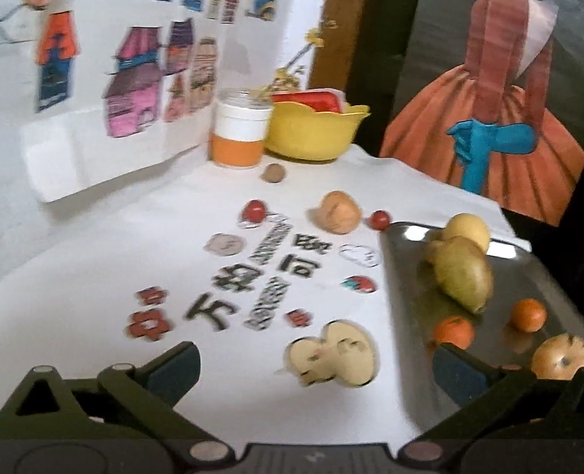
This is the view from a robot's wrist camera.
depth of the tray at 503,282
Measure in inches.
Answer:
Around 13.8 inches
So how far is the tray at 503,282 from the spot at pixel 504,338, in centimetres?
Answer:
Around 10.3 centimetres
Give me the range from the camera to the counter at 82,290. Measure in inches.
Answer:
Around 9.3 inches
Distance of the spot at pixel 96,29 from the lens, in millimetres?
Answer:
Around 241 millimetres
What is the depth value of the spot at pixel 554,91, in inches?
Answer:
Around 29.0 inches
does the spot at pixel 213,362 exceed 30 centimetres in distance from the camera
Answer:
No
